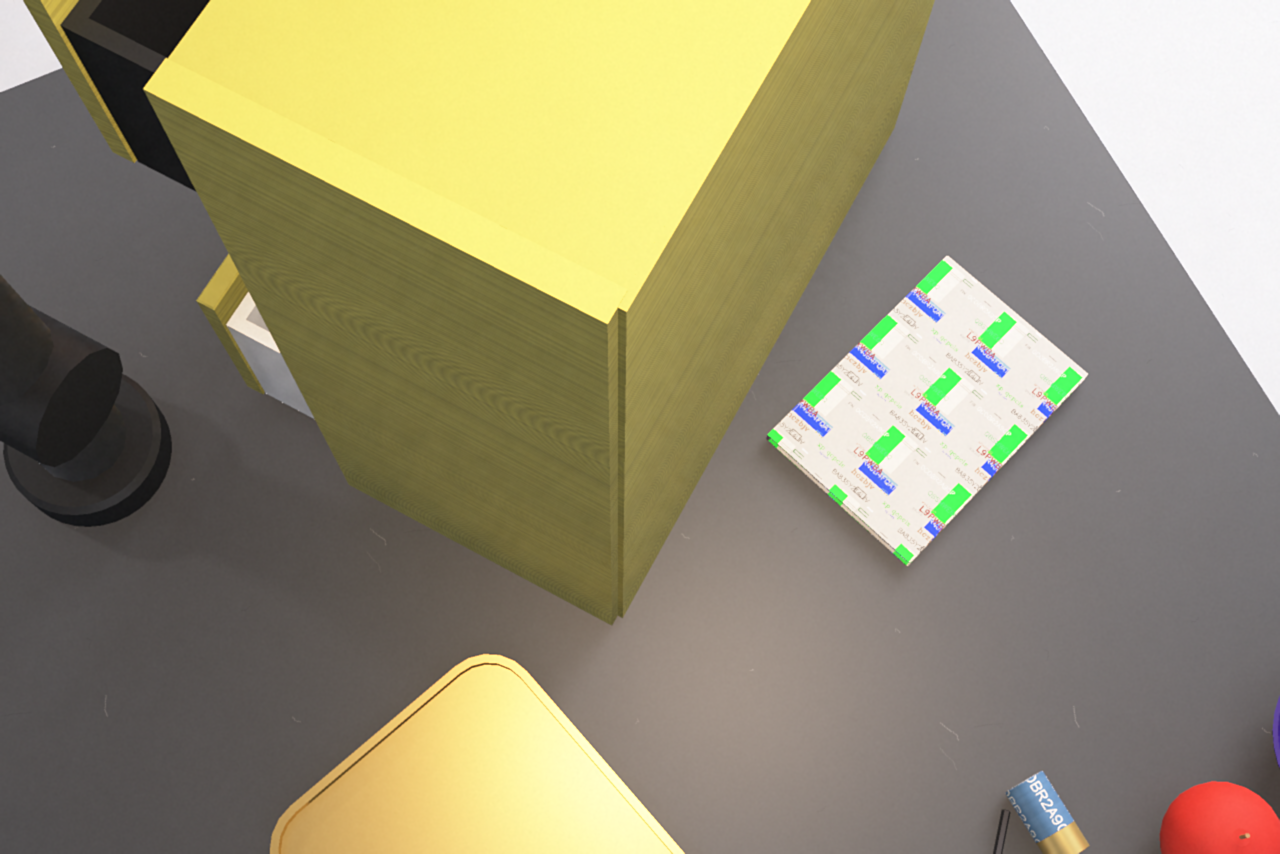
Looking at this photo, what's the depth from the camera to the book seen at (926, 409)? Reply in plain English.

Its depth is about 1066 millimeters.

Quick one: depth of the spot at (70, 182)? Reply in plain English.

It's about 1123 millimeters away.

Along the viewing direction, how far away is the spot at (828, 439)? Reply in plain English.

That's 1059 millimeters.

